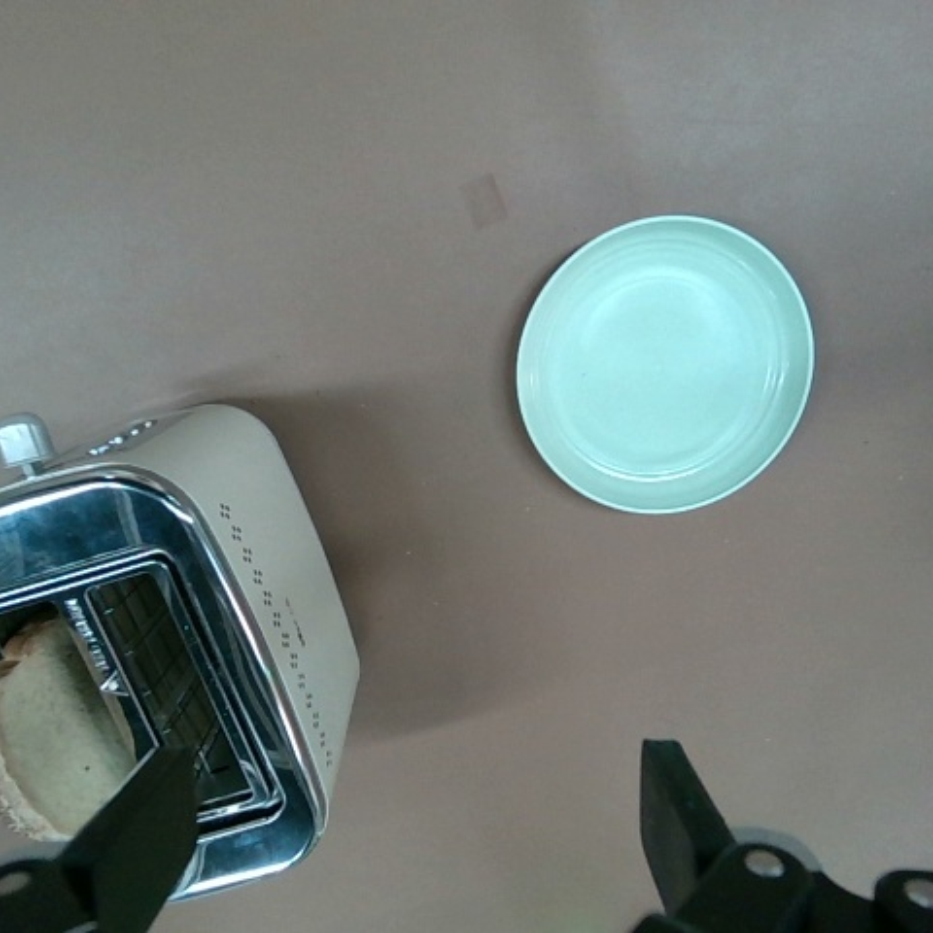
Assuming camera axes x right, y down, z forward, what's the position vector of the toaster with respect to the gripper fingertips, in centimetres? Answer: (-13.4, -3.4, 19.0)
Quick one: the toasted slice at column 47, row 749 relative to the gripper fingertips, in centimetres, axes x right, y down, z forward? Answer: (-19.4, 7.0, 19.6)
